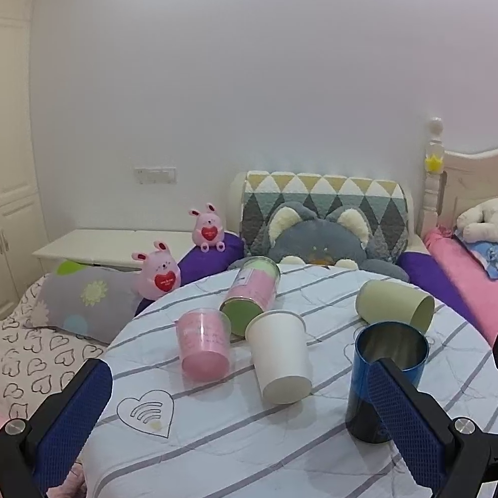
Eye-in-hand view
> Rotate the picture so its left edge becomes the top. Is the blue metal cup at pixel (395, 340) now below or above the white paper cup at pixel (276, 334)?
below
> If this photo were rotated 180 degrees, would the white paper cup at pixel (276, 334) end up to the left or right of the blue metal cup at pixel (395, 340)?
right
